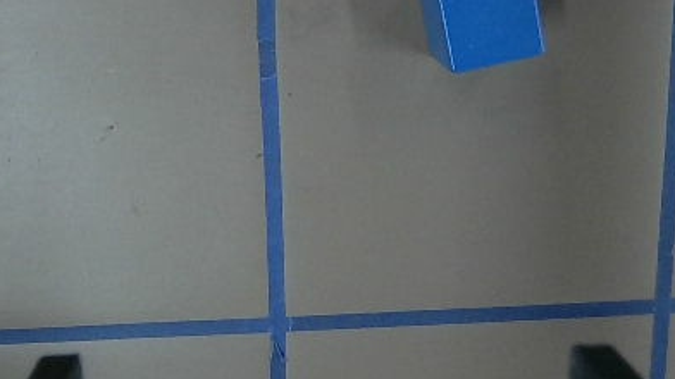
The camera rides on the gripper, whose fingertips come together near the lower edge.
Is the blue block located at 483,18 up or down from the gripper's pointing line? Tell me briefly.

You'd move up.

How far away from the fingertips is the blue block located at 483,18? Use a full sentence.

Right now, the blue block located at 483,18 is 28.2 cm from the gripper tips.

